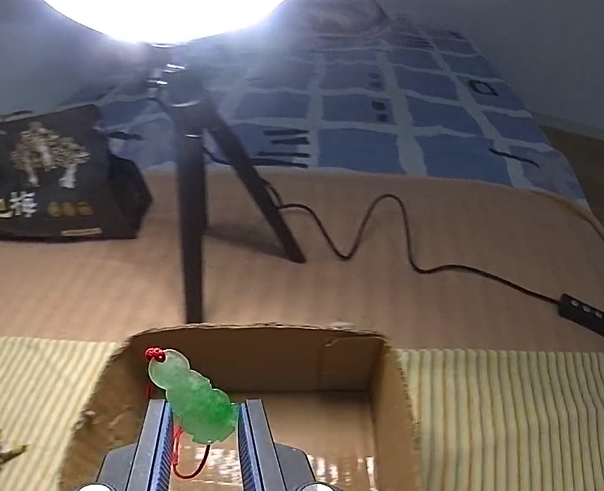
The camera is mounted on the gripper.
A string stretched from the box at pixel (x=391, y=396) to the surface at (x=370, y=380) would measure 1.4 inches.
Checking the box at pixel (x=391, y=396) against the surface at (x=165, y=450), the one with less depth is the surface at (x=165, y=450).
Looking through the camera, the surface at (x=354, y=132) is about 24.5 inches away.
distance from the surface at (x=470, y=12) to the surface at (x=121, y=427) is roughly 61.1 inches
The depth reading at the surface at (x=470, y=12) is 49.7 inches.
